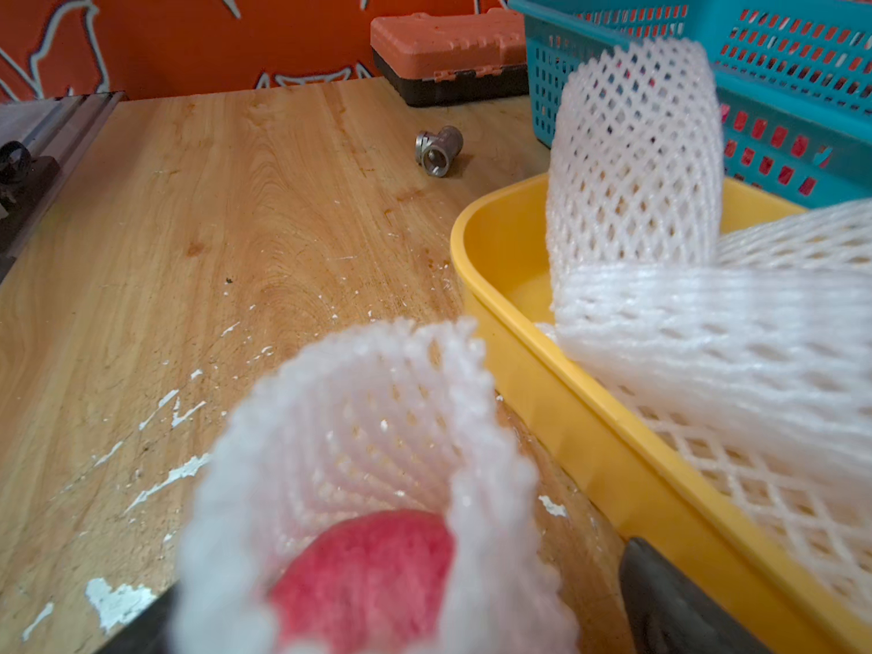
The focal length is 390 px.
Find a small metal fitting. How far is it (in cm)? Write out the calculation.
Position in the image: (438, 154)
Edges: (423, 169), (449, 126)
Apparent span = sqrt((449 - 423)**2 + (169 - 126)**2) = 50 px
Real span ~ 4.5 cm
Distance = focal length * real span / apparent span = 390 * 4.5 / 50 = 35.1 cm
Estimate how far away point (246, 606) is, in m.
0.06
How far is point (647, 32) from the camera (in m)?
0.41
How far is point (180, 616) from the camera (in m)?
0.06
